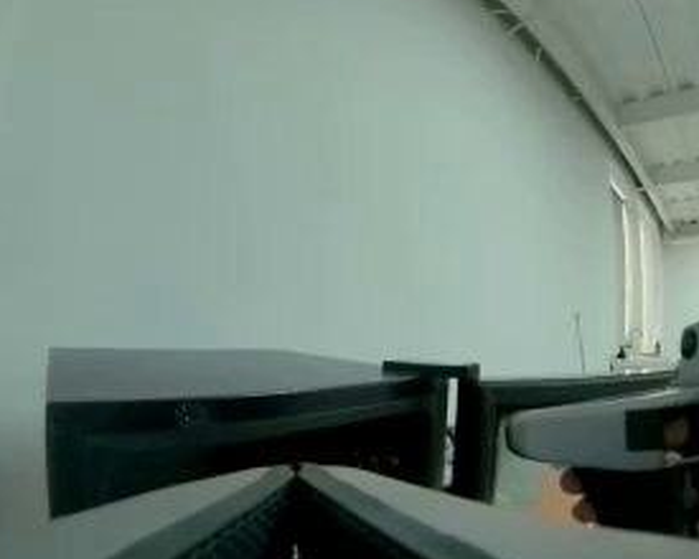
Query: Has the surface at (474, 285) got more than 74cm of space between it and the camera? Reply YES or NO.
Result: YES
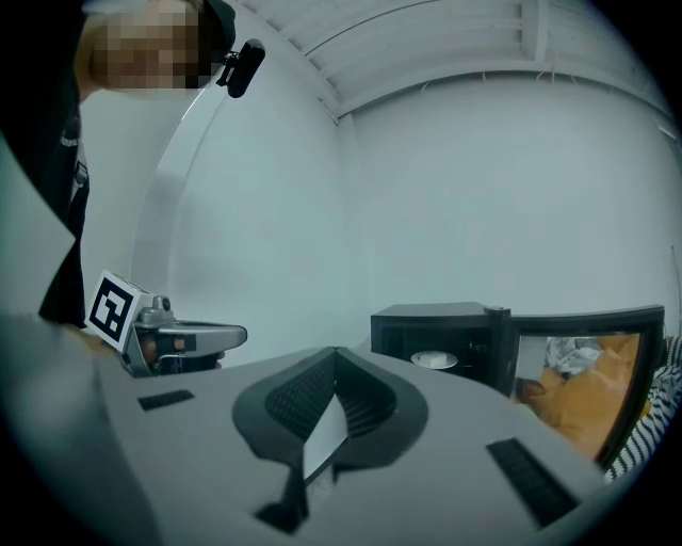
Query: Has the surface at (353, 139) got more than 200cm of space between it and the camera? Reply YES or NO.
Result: NO
